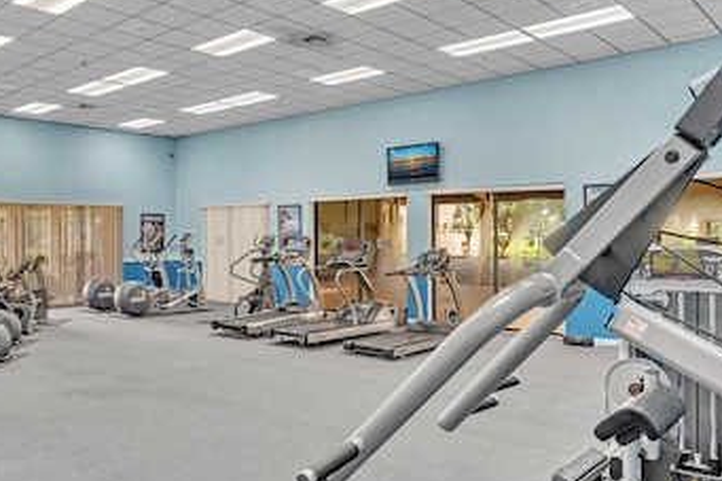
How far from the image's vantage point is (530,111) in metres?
9.42

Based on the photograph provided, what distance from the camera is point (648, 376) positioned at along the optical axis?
99.1 inches

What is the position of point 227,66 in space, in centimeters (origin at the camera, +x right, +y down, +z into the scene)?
(-175, -225, 874)

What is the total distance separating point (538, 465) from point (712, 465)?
1333mm

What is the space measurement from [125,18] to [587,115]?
570 cm

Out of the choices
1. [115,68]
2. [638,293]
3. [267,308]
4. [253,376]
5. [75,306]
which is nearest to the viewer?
[638,293]

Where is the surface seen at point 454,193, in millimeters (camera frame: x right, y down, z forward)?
(1337, -682, 10268)

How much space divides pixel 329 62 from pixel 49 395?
5244mm

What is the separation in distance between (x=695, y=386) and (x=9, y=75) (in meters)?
8.94

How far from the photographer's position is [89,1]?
6303 mm

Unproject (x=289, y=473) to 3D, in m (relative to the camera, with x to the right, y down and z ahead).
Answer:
(-0.41, 1.32, 3.81)

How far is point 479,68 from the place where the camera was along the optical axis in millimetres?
9188

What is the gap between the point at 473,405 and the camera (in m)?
1.33

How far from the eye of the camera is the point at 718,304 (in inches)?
130

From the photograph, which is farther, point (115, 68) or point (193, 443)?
point (115, 68)

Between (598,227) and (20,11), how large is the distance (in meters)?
6.86

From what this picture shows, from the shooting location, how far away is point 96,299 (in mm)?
11534

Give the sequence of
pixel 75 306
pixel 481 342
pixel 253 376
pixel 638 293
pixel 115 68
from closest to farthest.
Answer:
pixel 481 342 < pixel 638 293 < pixel 253 376 < pixel 115 68 < pixel 75 306

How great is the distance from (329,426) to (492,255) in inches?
224

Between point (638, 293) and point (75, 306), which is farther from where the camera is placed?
point (75, 306)

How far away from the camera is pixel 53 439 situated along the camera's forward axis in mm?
4312

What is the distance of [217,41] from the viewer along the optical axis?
767 centimetres

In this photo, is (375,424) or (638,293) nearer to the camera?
(375,424)
